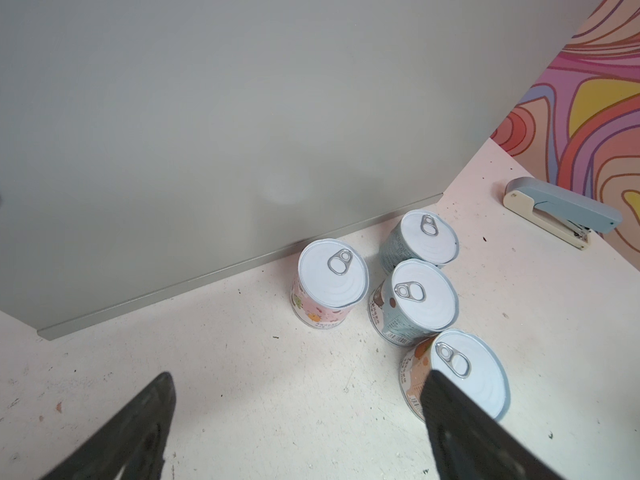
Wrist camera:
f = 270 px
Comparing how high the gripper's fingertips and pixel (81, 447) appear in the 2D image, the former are higher.
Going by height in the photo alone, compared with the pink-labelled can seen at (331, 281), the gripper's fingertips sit lower.
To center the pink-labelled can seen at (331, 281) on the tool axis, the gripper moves 3.7 cm to the right and 7.2 cm down.
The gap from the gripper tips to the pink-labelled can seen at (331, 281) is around 18.0 cm.
